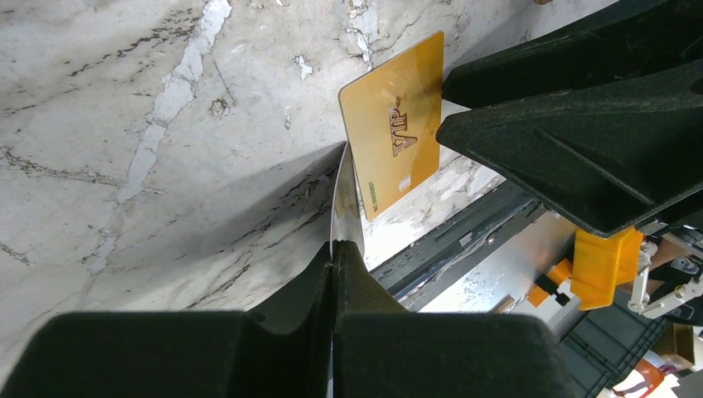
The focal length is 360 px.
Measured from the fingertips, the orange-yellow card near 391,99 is 67 millimeters away.
